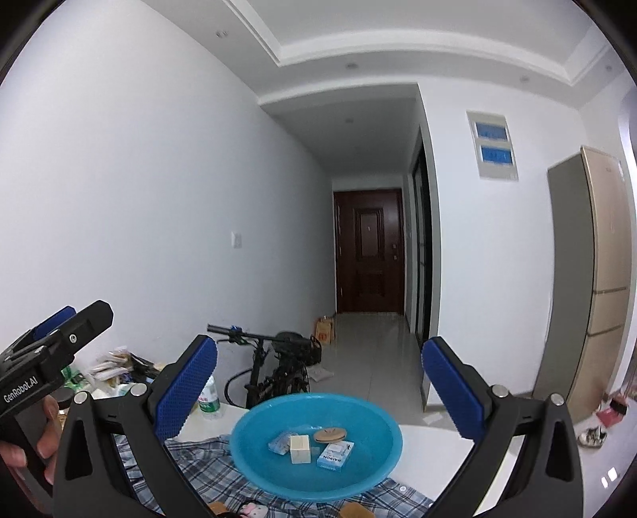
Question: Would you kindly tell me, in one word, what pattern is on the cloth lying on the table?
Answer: Plaid

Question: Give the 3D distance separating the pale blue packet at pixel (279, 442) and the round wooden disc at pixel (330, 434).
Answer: 122 millimeters

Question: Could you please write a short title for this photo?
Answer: Gripper over a tabletop basin

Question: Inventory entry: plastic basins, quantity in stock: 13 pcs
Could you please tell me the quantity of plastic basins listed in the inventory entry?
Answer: The entry lists 13 pcs of plastic basins in stock.

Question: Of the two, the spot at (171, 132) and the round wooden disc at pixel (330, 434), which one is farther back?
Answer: the spot at (171, 132)

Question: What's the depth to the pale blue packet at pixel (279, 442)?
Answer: 461 millimeters

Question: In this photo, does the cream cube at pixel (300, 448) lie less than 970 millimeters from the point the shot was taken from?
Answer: yes

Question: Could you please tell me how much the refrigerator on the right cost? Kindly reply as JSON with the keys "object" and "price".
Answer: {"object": "refrigerator", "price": "cannot tell from the photo"}

